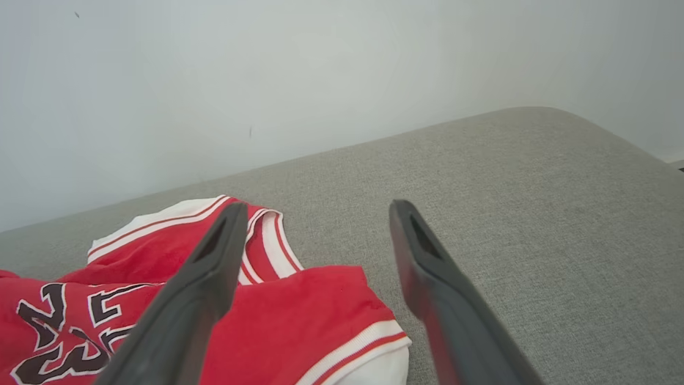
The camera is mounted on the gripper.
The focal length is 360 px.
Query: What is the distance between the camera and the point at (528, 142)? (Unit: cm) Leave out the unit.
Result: 39.8
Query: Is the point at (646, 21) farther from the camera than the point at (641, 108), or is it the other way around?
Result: point at (641, 108)
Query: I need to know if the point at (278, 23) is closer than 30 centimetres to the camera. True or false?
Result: false
